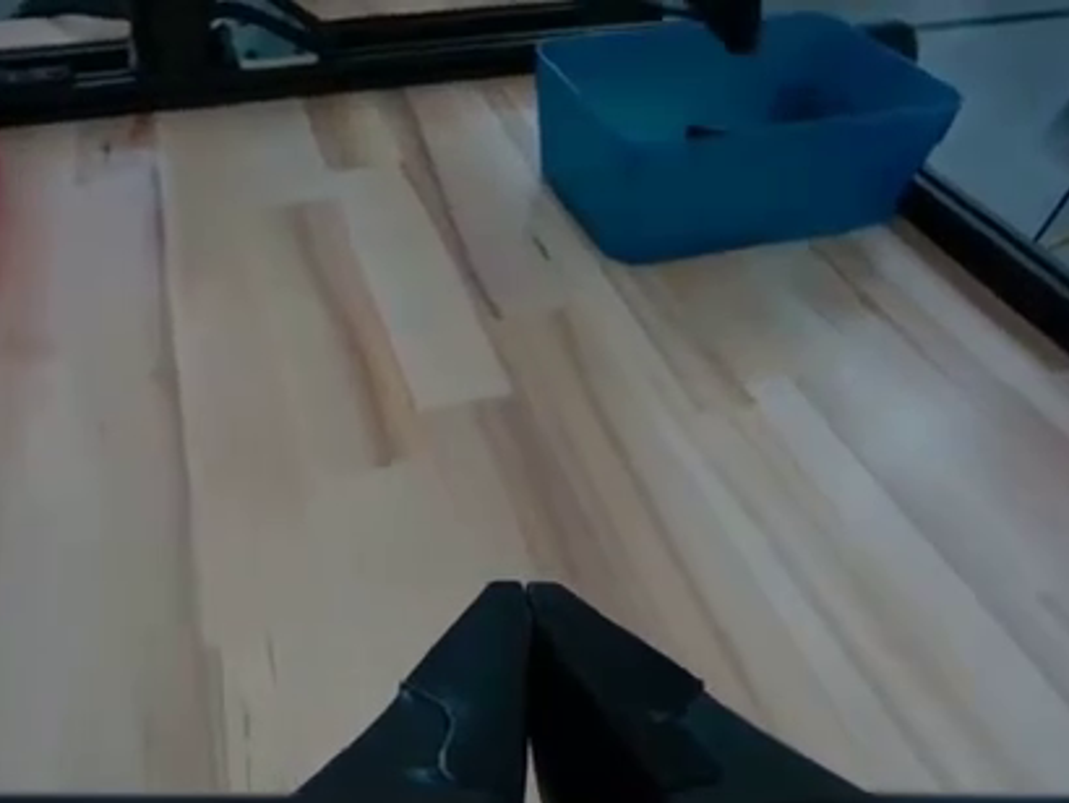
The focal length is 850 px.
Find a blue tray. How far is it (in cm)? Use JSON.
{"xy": [720, 152], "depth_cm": 38.7}
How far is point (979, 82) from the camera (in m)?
2.53
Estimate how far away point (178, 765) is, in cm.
24.5
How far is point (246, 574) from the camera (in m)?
0.29
